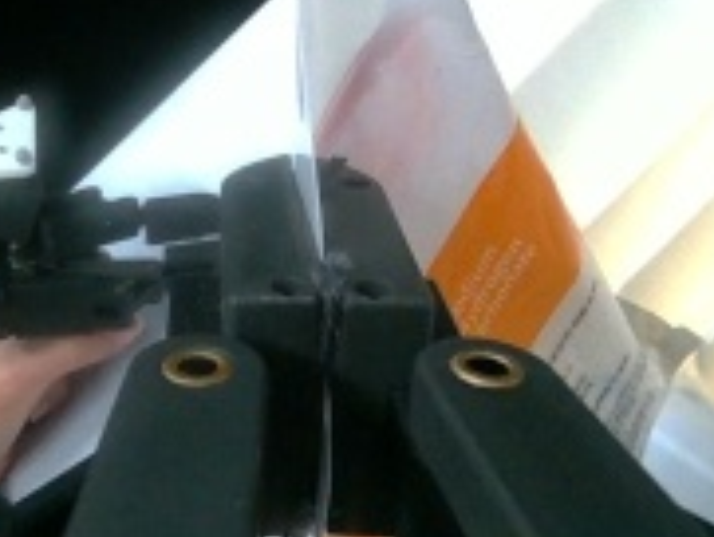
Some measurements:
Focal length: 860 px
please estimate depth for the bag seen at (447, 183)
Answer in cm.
14.3 cm
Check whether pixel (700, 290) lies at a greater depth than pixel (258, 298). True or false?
True
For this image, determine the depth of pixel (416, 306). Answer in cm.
8.2 cm
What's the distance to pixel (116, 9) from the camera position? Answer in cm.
112.6 cm
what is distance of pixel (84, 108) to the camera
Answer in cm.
117.1 cm
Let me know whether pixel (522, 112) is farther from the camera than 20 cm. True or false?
True
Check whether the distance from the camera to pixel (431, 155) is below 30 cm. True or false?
True
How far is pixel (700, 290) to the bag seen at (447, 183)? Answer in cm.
16.4 cm
